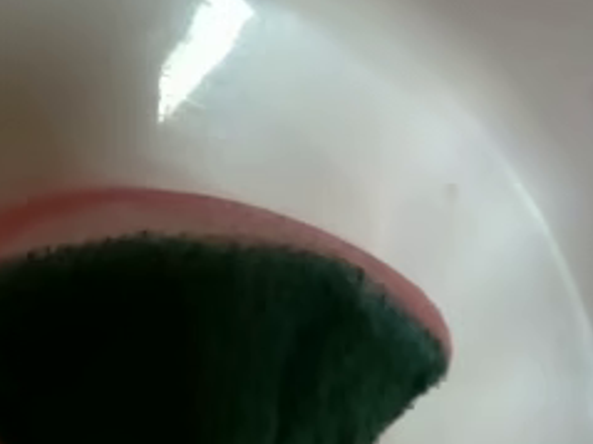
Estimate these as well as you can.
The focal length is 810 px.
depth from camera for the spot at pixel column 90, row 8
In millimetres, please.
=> 86 millimetres from the camera.
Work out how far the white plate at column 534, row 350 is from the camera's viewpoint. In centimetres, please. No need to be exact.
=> It's 11 centimetres away.
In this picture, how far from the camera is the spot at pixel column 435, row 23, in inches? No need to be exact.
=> I'd estimate 4 inches.
